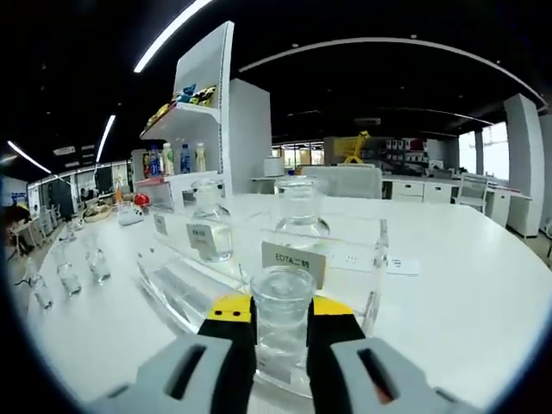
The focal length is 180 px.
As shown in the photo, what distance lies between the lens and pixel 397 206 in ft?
2.135

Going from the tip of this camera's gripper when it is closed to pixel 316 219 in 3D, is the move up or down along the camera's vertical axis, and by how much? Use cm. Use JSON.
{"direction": "up", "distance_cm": 4.7}

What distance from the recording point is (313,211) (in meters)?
0.130

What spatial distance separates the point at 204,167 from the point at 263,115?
2.811m

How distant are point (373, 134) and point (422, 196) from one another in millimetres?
3341

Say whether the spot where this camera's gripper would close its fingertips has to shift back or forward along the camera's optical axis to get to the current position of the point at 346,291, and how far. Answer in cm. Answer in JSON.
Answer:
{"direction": "back", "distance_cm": 1.8}

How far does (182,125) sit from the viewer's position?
0.952 meters

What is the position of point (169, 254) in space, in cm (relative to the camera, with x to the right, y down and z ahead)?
(-16.3, 6.7, 21.8)

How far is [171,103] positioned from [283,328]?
3.582 feet

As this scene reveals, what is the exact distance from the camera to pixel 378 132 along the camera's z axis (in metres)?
4.231

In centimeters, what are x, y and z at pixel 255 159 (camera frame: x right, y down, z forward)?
(-49.9, -86.3, 320.4)

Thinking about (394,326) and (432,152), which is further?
(432,152)

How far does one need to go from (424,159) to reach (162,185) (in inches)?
214.10

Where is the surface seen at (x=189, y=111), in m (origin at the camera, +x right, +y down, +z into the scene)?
(-0.492, -0.502, 0.765)

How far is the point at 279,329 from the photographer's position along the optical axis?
0.099 metres

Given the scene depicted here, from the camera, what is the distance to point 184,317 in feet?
0.468

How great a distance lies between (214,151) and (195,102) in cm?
32.9

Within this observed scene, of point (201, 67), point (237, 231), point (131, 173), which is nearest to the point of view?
point (237, 231)

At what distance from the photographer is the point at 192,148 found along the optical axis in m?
1.048

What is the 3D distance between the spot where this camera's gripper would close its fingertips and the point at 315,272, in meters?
0.020

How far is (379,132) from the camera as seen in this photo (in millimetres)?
4211

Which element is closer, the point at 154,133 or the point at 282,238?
the point at 282,238

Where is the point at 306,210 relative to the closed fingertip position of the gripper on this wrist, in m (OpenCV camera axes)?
(0.005, -0.054, 0.002)

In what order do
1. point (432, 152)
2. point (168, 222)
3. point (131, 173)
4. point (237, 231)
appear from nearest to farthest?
point (237, 231), point (168, 222), point (432, 152), point (131, 173)

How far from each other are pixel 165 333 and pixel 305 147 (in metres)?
5.321

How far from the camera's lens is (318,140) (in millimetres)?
4955

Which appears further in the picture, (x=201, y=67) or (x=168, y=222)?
(x=201, y=67)
